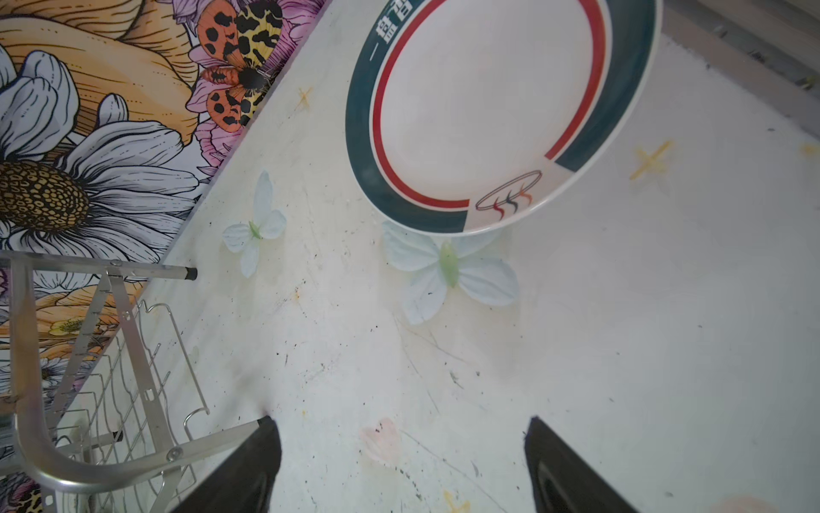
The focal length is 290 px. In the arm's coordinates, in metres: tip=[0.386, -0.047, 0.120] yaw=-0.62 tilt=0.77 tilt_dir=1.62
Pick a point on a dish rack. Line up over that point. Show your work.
Dish rack: at (138, 471)
Spot straight below the gripper: (489, 369)
Gap right in the image ≈ -0.220 m
Gap up in the image ≈ -0.072 m
Image right, in the arm's axes = (cos(yaw), sin(yaw)) = (cos(-0.62), sin(-0.62)) = (0.814, -0.581)
Image up, in the arm's axes = (-sin(yaw), cos(yaw)) = (0.581, 0.814)
Move = gap right · image right + gap up · image up = -0.220 · (0.814, -0.581) + (-0.072) · (0.581, 0.814) = (-0.221, 0.069) m
New position = tip + move = (0.386, -0.047) + (-0.221, 0.069) = (0.165, 0.022) m
Length of the move = √((-0.221)² + 0.069²) = 0.232 m
Lined up before moving (within 0.02 m)? 0.232 ≥ 0.02, so no
